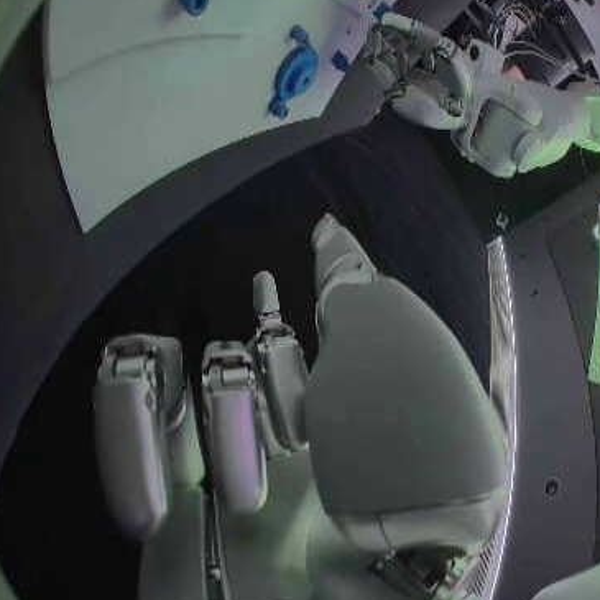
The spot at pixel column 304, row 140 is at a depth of 43 centimeters.
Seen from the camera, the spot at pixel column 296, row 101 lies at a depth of 28 centimeters.
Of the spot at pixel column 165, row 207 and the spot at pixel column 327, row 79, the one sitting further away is the spot at pixel column 327, row 79.
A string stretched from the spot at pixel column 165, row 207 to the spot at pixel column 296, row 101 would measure 21 centimeters.
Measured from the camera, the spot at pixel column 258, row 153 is 33 centimeters away.
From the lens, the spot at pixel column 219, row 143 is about 23 centimeters away.
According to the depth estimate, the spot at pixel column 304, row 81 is 22 centimeters from the camera.
